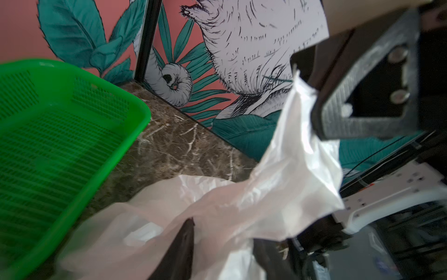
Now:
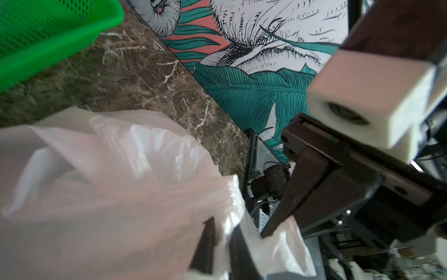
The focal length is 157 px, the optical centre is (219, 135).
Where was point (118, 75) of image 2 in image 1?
[152, 160]
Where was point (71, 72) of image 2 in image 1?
[117, 173]
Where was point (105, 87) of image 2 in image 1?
[143, 175]
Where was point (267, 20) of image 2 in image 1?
[269, 70]
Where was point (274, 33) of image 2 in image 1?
[278, 78]
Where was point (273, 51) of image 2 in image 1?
[281, 92]
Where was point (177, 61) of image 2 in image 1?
[196, 125]
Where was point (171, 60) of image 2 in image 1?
[191, 126]
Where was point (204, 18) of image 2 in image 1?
[212, 83]
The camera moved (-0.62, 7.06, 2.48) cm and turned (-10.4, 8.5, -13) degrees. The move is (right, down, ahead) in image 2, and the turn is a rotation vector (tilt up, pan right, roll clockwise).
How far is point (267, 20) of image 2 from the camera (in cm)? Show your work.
Match in image 1: (269, 70)
Lens distortion: small, but non-square pixels can throw off triangulation
Depth by eye ≈ 51.2 cm
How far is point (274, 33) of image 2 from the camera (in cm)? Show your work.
Match in image 1: (278, 78)
Lens distortion: small, but non-square pixels can throw off triangulation
Depth by eye ≈ 52.8 cm
